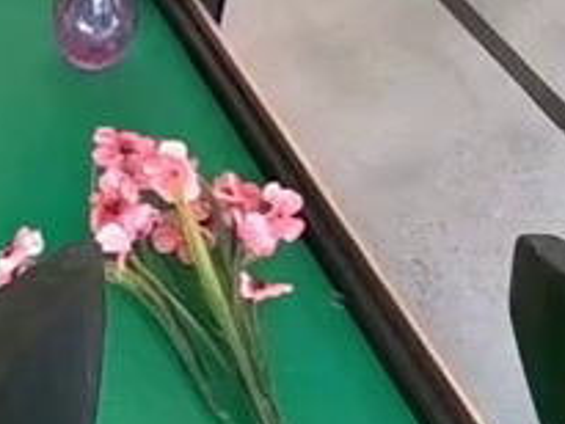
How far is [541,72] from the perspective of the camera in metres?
2.09

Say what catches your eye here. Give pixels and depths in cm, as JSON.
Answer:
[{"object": "small pinkish vase", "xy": [95, 15], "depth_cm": 58.4}]

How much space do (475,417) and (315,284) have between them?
4.63 inches

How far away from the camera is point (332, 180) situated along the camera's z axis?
1.73 metres

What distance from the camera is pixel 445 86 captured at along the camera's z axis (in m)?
1.98

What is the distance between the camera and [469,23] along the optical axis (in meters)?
2.14

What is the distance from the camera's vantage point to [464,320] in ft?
5.27

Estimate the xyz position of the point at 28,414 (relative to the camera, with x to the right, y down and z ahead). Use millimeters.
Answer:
(-22, 17, 76)

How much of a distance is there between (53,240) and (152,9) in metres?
0.23

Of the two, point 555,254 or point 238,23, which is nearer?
point 555,254

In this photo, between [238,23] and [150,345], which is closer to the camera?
[150,345]

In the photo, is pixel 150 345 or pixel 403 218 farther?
pixel 403 218

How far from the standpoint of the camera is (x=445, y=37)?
208.9 centimetres

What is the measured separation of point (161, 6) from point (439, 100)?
134.4cm

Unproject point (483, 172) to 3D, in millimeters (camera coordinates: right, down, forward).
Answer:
(400, -84, 1839)

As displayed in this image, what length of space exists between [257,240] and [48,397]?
44.7 centimetres

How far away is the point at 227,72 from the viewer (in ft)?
2.08

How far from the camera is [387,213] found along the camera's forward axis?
1.72m
